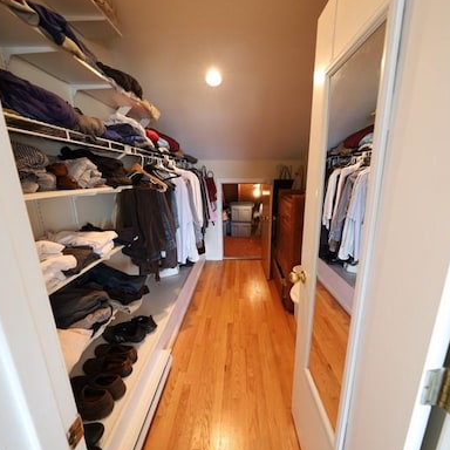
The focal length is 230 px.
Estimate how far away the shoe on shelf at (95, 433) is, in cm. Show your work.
Edges: (93, 422), (93, 445)
True size: about 10.4 cm
Size in pixels = 445 - 422 = 23 px
Distance = focal length * true size / size in pixels = 230 * 10.4 / 23 = 104.0 cm
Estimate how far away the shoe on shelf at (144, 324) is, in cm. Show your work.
Edges: (135, 316), (154, 331)
True size: about 17.9 cm
Size in pixels = sqrt((154 - 135)^2 + (331 - 316)^2) = 24 px
Distance = focal length * true size / size in pixels = 230 * 17.9 / 24 = 171.5 cm
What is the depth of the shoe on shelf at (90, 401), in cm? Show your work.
Edges: (86, 377), (86, 421)
True size: about 21.0 cm
Size in pixels = 421 - 377 = 44 px
Distance = focal length * true size / size in pixels = 230 * 21.0 / 44 = 109.8 cm
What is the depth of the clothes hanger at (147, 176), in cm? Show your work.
Edges: (131, 165), (165, 190)
True size: about 32.7 cm
Size in pixels = sqrt((165 - 131)^2 + (190 - 165)^2) = 42 px
Distance = focal length * true size / size in pixels = 230 * 32.7 / 42 = 179.1 cm
